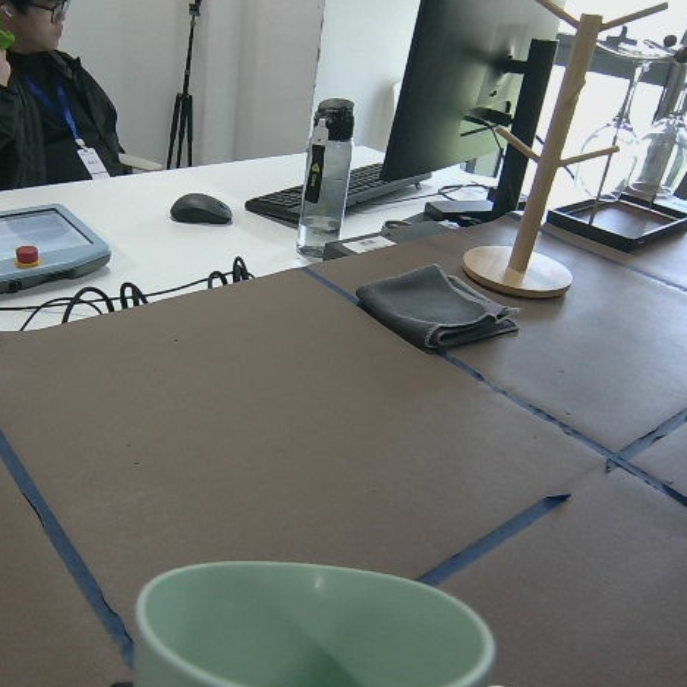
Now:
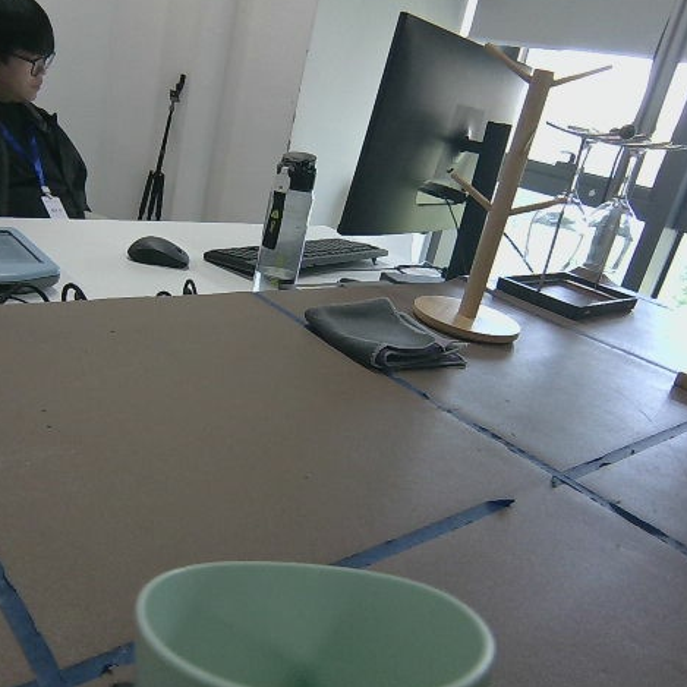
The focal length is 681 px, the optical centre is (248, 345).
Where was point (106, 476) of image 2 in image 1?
[194, 514]
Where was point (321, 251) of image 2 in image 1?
[363, 184]
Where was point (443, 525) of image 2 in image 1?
[503, 530]
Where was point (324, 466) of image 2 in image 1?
[389, 476]
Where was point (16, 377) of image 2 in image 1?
[98, 408]
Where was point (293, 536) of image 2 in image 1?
[368, 560]
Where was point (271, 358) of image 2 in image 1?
[328, 350]
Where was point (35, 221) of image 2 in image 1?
[78, 187]
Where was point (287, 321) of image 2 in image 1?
[339, 299]
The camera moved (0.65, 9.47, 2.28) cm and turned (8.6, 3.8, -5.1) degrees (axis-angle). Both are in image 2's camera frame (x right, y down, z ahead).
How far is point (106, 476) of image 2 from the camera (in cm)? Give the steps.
Match in image 1: (194, 514)
Lens distortion: small
Without the rotation = (194, 514) rotated by (-8.6, -3.8, 5.1) degrees = (124, 621)
Shift in y = 621 - 476 = 145 px
Pixels from centre = 621 - 345 = 276 px
Depth = (focal length * move down - pixels from centre * move ahead) / shift = (681 * 9.47 - 276 * 2.28) / 145 = (6449.07 - 629.28) / 145 = 5819.79 / 145 = 40.1 cm
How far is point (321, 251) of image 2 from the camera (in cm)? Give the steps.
Match in image 1: (363, 184)
Lens distortion: small
Without the rotation = (363, 184) rotated by (-8.6, -3.8, 5.1) degrees = (324, 298)
Shift in y = 298 - 251 = 47 px
Pixels from centre = 298 - 345 = -47 px
Depth = (focal length * move down - pixels from centre * move ahead) / shift = (681 * 9.47 - (-47) * 2.28) / 47 = (6449.07 - (-107.16)) / 47 = 6556.23 / 47 = 139.5 cm
